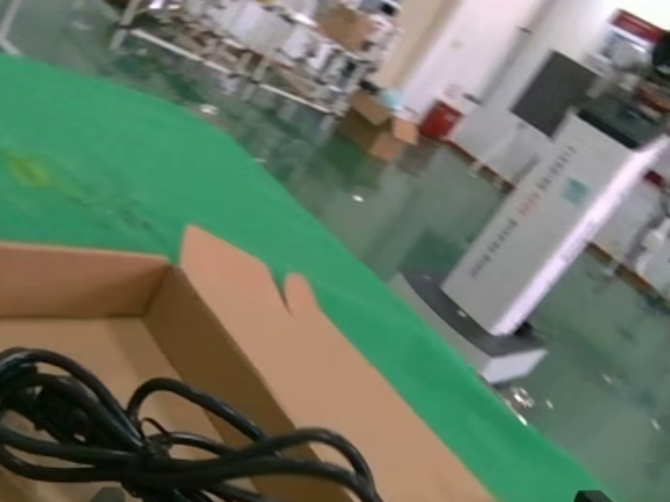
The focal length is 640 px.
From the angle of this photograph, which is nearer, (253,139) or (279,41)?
(253,139)

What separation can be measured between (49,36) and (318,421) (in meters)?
4.014

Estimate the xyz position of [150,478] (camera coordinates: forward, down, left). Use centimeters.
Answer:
(27.8, 10.0, 8.1)

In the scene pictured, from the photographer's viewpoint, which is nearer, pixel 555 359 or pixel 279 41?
pixel 555 359

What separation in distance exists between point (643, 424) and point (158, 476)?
12.291 feet

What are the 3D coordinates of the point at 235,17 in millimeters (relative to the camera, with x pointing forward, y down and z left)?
(4965, -1846, 787)

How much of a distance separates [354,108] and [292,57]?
72.0 cm

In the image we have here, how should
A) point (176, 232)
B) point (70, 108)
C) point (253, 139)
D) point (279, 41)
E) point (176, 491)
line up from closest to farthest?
1. point (176, 491)
2. point (176, 232)
3. point (70, 108)
4. point (253, 139)
5. point (279, 41)

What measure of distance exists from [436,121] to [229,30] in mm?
2768

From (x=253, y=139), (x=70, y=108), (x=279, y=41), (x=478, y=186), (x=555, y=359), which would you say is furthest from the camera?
(x=478, y=186)

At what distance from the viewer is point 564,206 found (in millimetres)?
2339

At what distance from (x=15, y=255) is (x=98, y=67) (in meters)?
3.762

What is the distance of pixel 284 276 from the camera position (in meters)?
0.676

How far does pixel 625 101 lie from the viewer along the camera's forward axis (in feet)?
7.922

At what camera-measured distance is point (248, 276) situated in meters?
0.546

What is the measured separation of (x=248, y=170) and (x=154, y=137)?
0.473 feet

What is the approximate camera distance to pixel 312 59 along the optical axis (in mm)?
5612

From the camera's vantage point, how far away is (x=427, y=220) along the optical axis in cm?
471.6

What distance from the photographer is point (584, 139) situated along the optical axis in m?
2.308

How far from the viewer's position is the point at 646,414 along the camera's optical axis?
144.84 inches

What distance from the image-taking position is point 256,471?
255 mm

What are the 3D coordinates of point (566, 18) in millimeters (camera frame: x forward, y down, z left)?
(6750, -2438, -2419)

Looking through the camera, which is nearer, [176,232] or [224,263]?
[224,263]
